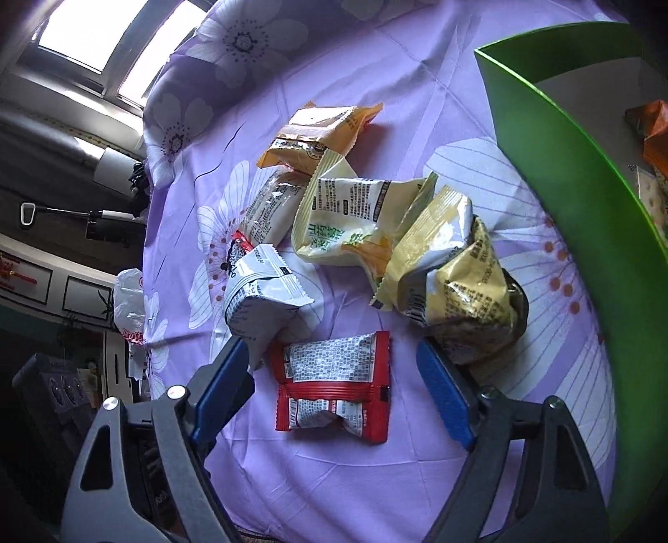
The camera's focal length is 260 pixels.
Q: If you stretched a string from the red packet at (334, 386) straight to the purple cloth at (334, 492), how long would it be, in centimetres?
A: 8.1
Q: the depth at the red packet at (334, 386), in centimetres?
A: 13.2
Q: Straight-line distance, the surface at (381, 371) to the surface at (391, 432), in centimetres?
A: 3.6
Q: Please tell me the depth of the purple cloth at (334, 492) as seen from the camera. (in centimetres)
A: 12.0
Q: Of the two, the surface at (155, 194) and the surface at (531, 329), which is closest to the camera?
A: surface at (531, 329)
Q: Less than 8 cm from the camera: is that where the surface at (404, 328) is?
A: No.
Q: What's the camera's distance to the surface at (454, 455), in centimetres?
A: 9.5
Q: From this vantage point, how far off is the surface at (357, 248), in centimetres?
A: 13.0
